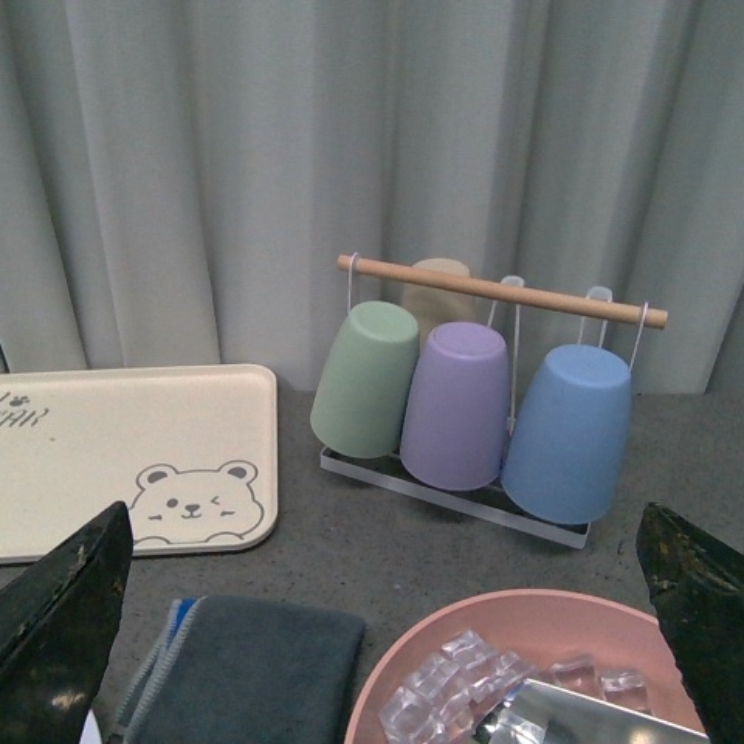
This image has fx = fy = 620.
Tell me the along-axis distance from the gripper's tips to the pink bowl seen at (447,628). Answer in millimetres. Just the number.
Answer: 128
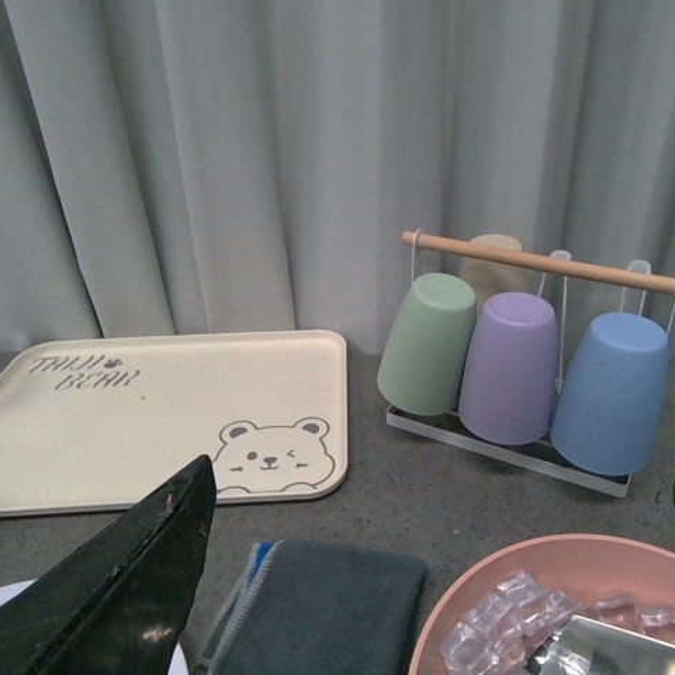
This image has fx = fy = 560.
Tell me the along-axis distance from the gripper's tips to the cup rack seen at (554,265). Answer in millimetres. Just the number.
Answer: 375
